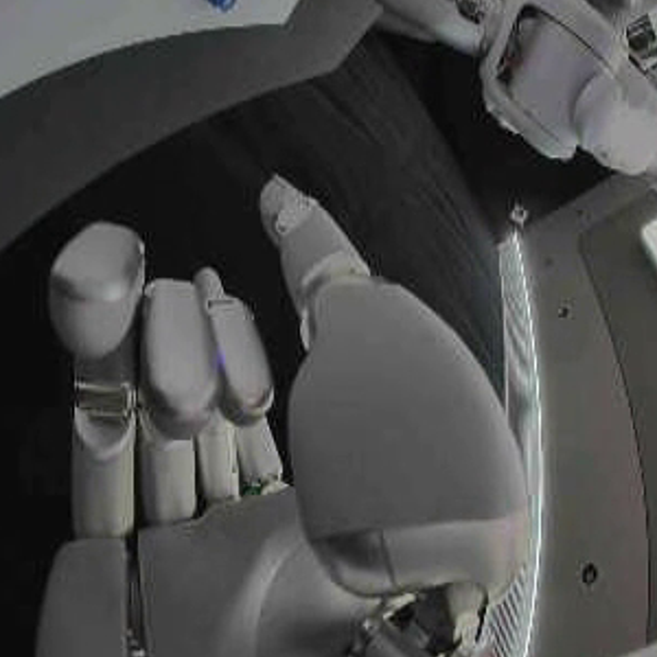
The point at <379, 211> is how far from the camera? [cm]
That's 127.4 centimetres.
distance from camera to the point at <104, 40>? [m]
Maybe 0.120 metres.
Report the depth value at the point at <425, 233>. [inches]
It's roughly 61.2 inches from the lens.
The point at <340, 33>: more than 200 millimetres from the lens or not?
Yes
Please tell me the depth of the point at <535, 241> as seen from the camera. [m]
2.513 metres, roughly.
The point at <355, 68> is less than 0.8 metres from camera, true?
No
